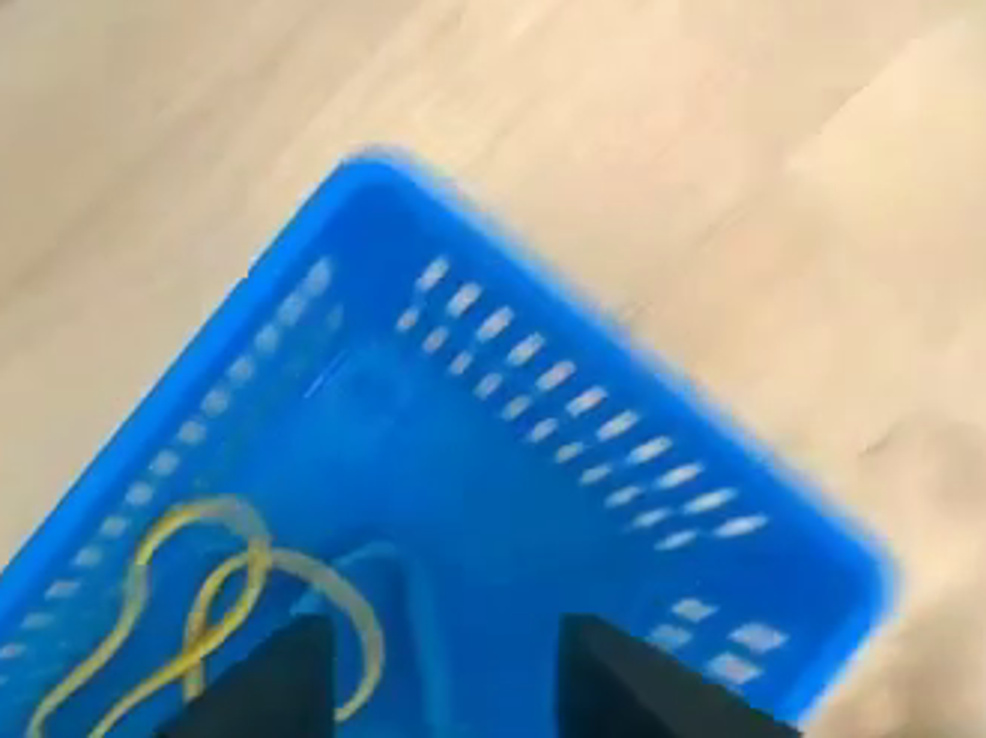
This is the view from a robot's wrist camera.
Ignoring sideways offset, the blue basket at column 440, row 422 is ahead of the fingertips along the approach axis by 10 cm.
